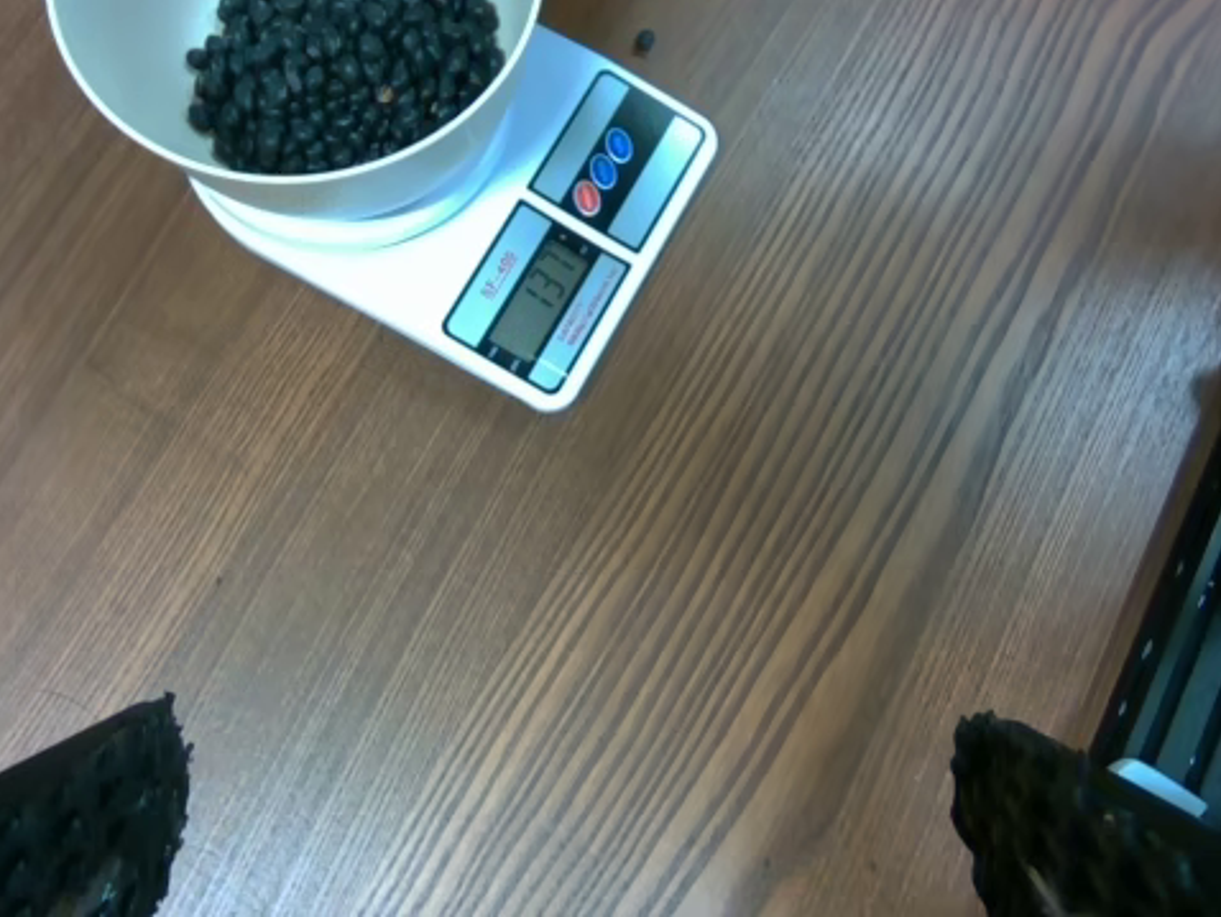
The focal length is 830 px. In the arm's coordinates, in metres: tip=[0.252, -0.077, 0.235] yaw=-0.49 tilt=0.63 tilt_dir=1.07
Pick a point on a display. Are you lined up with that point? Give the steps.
Display: at (555, 269)
Spot straight below the gripper: (583, 646)
Gap right in the picture ≈ -0.013 m
Gap up in the picture ≈ 0.155 m
Picture right, in the arm's axes = (cos(yaw), sin(yaw)) = (cos(-0.49), sin(-0.49)) = (0.882, -0.471)
Picture up, in the arm's axes = (-sin(yaw), cos(yaw)) = (0.471, 0.882)
Move = gap right × picture right + gap up × picture up = -0.013 × (0.882, -0.471) + 0.155 × (0.471, 0.882) = (0.062, 0.143) m
Target = tip + move = (0.252, -0.077) + (0.062, 0.143) = (0.314, 0.066) m
Distance to move = √(0.062² + 0.143²) = 0.156 m
Lined up (within 0.02 m)? 0.156 ≥ 0.02, so no
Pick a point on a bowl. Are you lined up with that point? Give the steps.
Bowl: at (123, 37)
Spot straight below the gripper: (583, 646)
Gap right in the picture ≈ -0.169 m
Gap up in the picture ≈ 0.218 m
Picture right, in the arm's axes = (cos(yaw), sin(yaw)) = (cos(-0.49), sin(-0.49)) = (0.882, -0.471)
Picture up, in the arm's axes = (-sin(yaw), cos(yaw)) = (0.471, 0.882)
Move = gap right × picture right + gap up × picture up = -0.169 × (0.882, -0.471) + 0.218 × (0.471, 0.882) = (-0.046, 0.272) m
Target = tip + move = (0.252, -0.077) + (-0.046, 0.272) = (0.206, 0.195) m
Distance to move = √((-0.046)² + 0.272²) = 0.276 m
Lined up (within 0.02 m)? 0.276 ≥ 0.02, so no
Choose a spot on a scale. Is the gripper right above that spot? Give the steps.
Scale: at (499, 269)
Spot straight below the gripper: (583, 646)
Gap right in the picture ≈ -0.037 m
Gap up in the picture ≈ 0.154 m
Picture right, in the arm's axes = (cos(yaw), sin(yaw)) = (cos(-0.49), sin(-0.49)) = (0.882, -0.471)
Picture up, in the arm's axes = (-sin(yaw), cos(yaw)) = (0.471, 0.882)
Move = gap right × picture right + gap up × picture up = -0.037 × (0.882, -0.471) + 0.154 × (0.471, 0.882) = (0.040, 0.153) m
Target = tip + move = (0.252, -0.077) + (0.040, 0.153) = (0.292, 0.076) m
Distance to move = √(0.040² + 0.153²) = 0.158 m
Lined up (within 0.02 m)? 0.158 ≥ 0.02, so no
